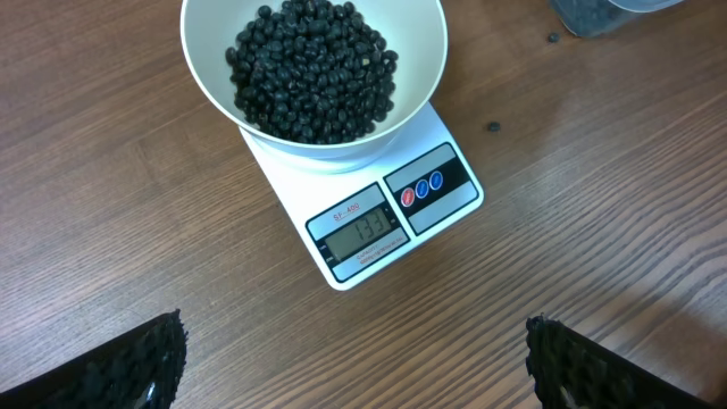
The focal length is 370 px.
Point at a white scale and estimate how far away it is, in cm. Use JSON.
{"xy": [369, 210], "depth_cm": 29.5}
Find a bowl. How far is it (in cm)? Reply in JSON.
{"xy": [410, 22], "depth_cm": 27.4}
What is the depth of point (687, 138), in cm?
37.6
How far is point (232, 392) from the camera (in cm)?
27.4
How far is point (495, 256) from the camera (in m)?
0.32
